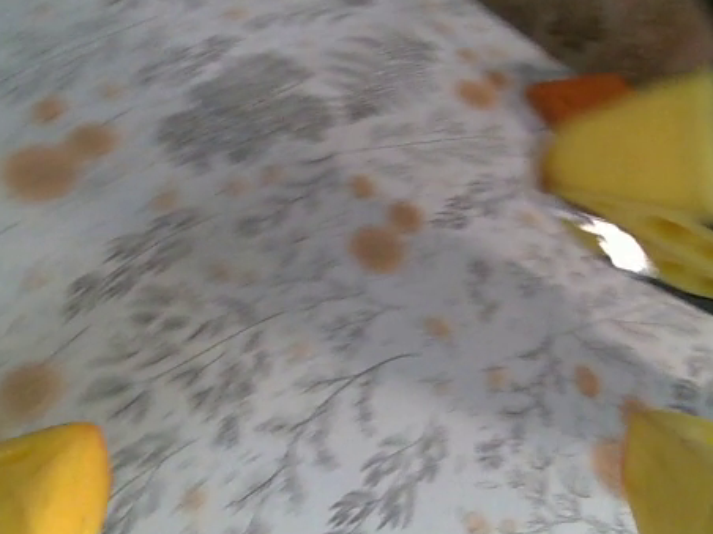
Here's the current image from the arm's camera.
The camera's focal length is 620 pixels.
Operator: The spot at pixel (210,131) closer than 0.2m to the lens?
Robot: no
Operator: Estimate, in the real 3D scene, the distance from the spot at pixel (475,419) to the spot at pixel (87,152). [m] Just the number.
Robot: 0.297
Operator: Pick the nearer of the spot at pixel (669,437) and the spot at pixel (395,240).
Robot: spot at pixel (669,437)
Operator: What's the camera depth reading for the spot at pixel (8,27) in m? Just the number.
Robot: 0.435
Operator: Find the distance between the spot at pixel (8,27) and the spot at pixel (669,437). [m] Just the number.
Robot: 0.502
